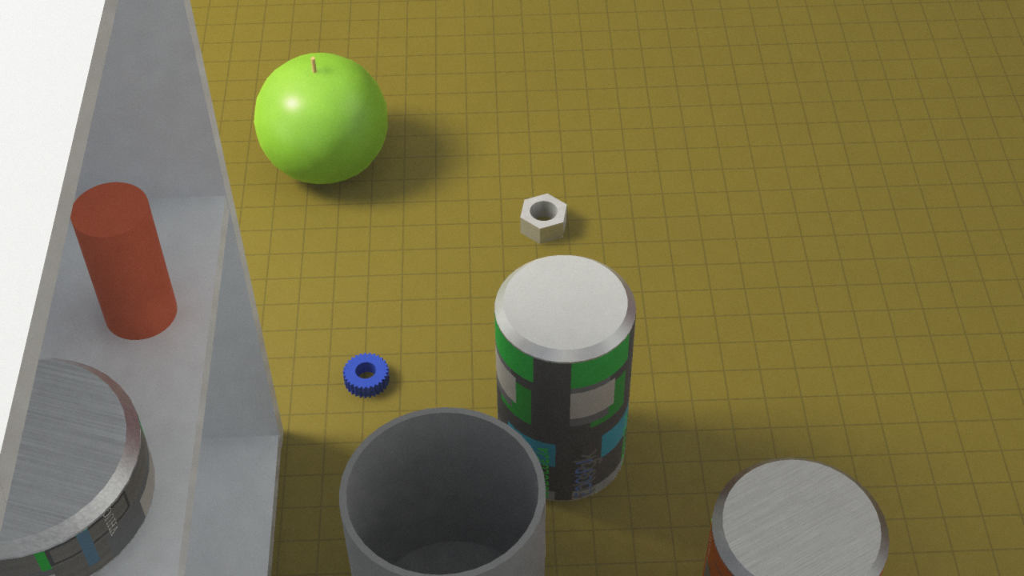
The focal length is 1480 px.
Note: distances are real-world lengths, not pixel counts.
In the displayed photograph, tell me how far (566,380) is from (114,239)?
225 mm

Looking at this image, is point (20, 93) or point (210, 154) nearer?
point (20, 93)

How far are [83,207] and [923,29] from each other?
0.65 meters

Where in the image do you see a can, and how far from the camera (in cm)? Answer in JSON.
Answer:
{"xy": [566, 369], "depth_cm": 67.1}

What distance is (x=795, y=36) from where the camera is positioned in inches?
39.44

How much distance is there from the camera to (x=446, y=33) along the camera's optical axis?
100.8 cm

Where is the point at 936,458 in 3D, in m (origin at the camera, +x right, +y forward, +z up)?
(0.222, 0.773, -0.089)

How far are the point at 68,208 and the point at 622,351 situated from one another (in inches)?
13.20

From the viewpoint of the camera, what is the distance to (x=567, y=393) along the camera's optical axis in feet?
2.25

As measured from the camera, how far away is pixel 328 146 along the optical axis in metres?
0.86

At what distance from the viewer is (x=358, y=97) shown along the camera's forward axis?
0.87 m

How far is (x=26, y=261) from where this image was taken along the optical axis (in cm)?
37.5

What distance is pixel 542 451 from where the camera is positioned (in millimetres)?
723

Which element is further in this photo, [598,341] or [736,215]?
[736,215]

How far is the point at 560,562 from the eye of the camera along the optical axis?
0.73 metres

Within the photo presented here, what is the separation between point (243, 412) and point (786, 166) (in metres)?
0.37

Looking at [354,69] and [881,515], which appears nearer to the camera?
[881,515]

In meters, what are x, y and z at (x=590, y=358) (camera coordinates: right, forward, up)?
(0.035, 0.668, -0.032)

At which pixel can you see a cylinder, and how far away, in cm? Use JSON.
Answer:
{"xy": [125, 260], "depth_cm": 55.4}
